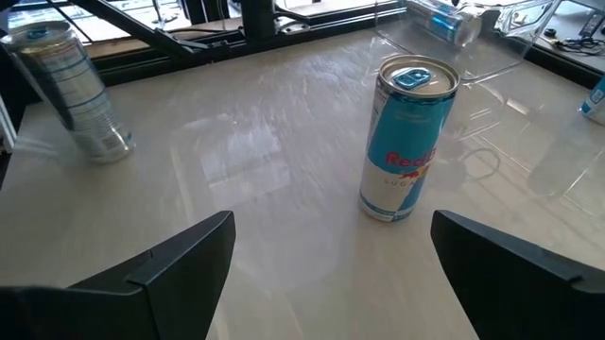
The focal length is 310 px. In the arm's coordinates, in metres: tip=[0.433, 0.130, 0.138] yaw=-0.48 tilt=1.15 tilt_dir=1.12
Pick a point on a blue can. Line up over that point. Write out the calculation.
Blue can: at (419, 80)
Spot straight below the gripper: below the picture
Gap right in the picture ~ 0.060 m
Gap up in the picture ~ 0.117 m
Picture right, in the arm's axes = (cos(yaw), sin(yaw)) = (cos(-0.48), sin(-0.48)) = (0.887, -0.462)
Picture up, in the arm's axes = (-sin(yaw), cos(yaw)) = (0.462, 0.887)
Move = gap right * picture right + gap up * picture up = 0.060 * (0.887, -0.462) + 0.117 * (0.462, 0.887) = (0.107, 0.076) m
Target = tip + move = (0.433, 0.130) + (0.107, 0.076) = (0.540, 0.206) m
Length of the move = sqrt(0.107**2 + 0.076**2) = 0.131 m
Already lined up (within 0.02 m)? 0.131 >= 0.02, so no
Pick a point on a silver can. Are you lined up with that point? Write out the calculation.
Silver can: at (43, 45)
Spot straight below the gripper: below the picture
Gap right in the picture ~ -0.231 m
Gap up in the picture ~ 0.185 m
Picture right, in the arm's axes = (cos(yaw), sin(yaw)) = (cos(-0.48), sin(-0.48)) = (0.887, -0.462)
Picture up, in the arm's axes = (-sin(yaw), cos(yaw)) = (0.462, 0.887)
Move = gap right * picture right + gap up * picture up = -0.231 * (0.887, -0.462) + 0.185 * (0.462, 0.887) = (-0.119, 0.271) m
Target = tip + move = (0.433, 0.130) + (-0.119, 0.271) = (0.314, 0.401) m
Length of the move = sqrt((-0.119)**2 + 0.271**2) = 0.296 m
Lined up (within 0.02 m)? 0.296 >= 0.02, so no
